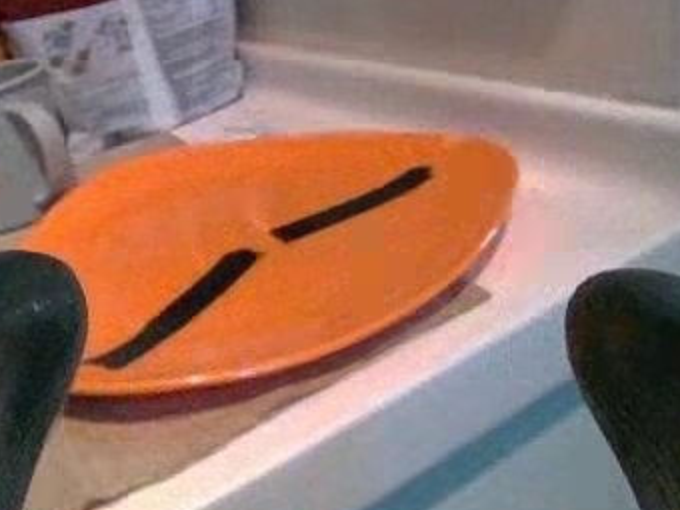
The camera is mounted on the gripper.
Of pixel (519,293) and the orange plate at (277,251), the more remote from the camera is the orange plate at (277,251).
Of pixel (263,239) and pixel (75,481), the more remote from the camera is pixel (263,239).
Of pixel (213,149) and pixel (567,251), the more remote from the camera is pixel (213,149).
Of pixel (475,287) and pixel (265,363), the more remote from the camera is pixel (475,287).
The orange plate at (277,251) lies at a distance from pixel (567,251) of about 116 mm.
